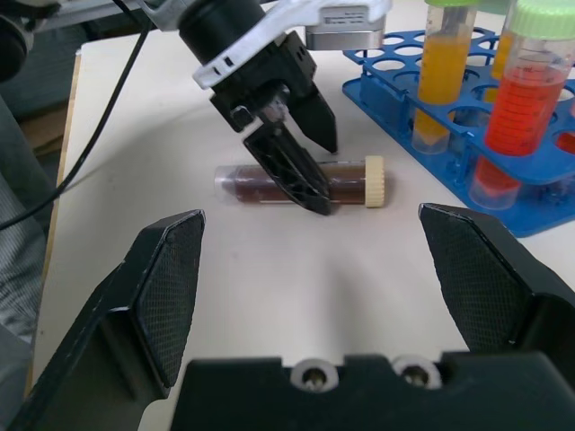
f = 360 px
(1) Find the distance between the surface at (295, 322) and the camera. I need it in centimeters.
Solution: 18.6
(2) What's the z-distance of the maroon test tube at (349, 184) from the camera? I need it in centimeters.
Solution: 24.1
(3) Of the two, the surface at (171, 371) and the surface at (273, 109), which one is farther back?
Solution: surface at (273, 109)
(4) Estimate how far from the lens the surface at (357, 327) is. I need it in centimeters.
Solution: 18.0
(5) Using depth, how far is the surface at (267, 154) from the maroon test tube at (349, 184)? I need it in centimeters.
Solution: 6.0
